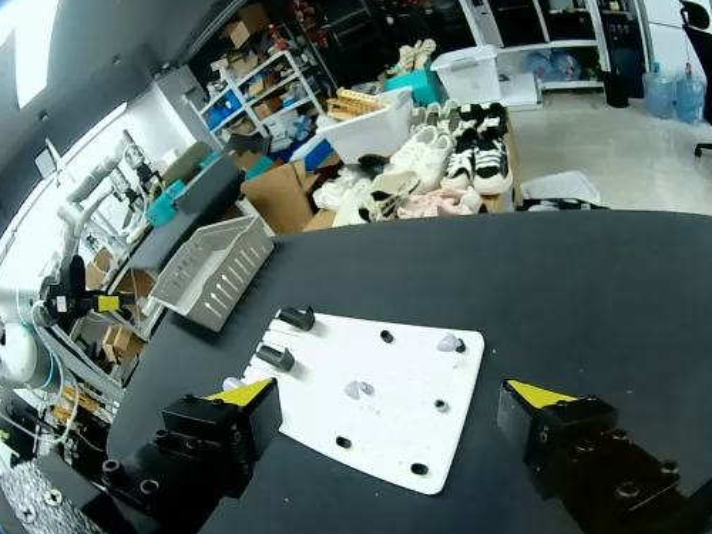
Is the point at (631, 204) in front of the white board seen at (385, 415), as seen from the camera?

no

